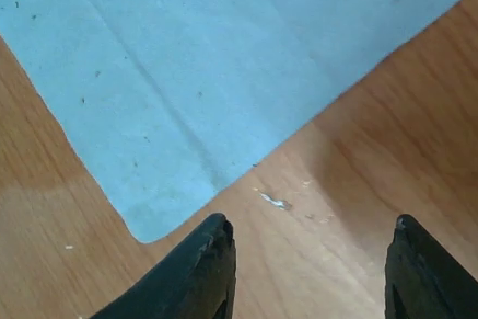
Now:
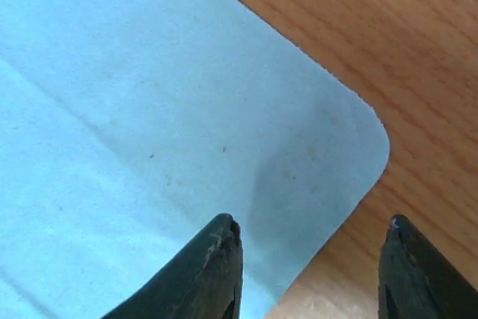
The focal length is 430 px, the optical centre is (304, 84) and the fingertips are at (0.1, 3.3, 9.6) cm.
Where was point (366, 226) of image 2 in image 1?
[436, 47]
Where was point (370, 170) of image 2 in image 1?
out of view
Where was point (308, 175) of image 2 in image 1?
out of view
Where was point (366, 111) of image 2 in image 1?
out of view
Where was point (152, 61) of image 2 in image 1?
out of view
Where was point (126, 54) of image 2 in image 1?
out of view
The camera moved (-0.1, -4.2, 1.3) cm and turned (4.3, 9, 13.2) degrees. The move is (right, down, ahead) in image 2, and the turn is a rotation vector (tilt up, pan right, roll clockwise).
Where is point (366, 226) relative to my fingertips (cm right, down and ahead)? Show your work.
Same point in image 1: (436, 47)
Lens distortion: small
Without the rotation = (436, 47) rotated by (-4.3, -9, -13.2) degrees = (357, 59)
Shift in y = 59 - 226 = -167 px
Pixels from centre = 59 - 84 = -25 px
Depth = (focal length × move down - pixels from centre × move ahead) / shift = (430 × (-4.2) - (-25) × 1.3) / (-167) = (-1806 - (-32.5)) / (-167) = -1773.5 / (-167) = 10.6 cm
Right of the camera = (x - centre x) × depth / focal length = (366 - 304) × 10.6 / 430 = 1.5 cm
Down from the camera = (y - centre y) × depth / focal length = (226 - 84) × 10.6 / 430 = 3.5 cm
From the fingertips = (right, down, depth) - fingertips = (1.5, 3.5, 10.6) - (0.1, 3.3, 9.6) = (1.4, 0.2, 1.0) cm
Between the fingers? maybe
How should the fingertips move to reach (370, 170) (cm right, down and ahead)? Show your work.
Same point in image 1: out of view, so can't triangulate
Depth ≈ 10.3 cm
Right of the camera = (x - centre x) × depth / focal length = (370 - 304) × 10.3 / 430 = 1.6 cm
Down from the camera = (y - centre y) × depth / focal length = (170 - 84) × 10.3 / 430 = 2.1 cm
From the fingertips = (right, down, depth) - fingertips = (1.6, 2.1, 10.3) - (0.1, 3.3, 9.6) = (1.5, -1.2, 0.7) cm
Between the fingers? maybe
